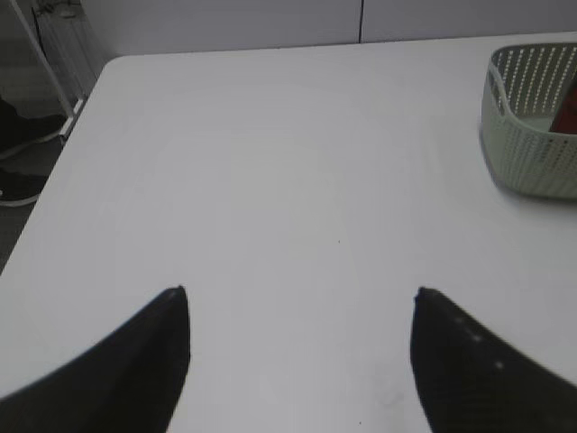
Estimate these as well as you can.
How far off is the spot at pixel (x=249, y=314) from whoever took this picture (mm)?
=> 381 millimetres.
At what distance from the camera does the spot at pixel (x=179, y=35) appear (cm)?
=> 65.6 centimetres.
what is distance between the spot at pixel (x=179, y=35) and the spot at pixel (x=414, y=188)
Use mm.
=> 416 millimetres.
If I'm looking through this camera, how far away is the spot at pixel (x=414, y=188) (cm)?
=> 48.1 centimetres.
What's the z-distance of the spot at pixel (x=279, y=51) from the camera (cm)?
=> 66.6 centimetres.
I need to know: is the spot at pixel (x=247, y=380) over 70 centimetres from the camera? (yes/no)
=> No.
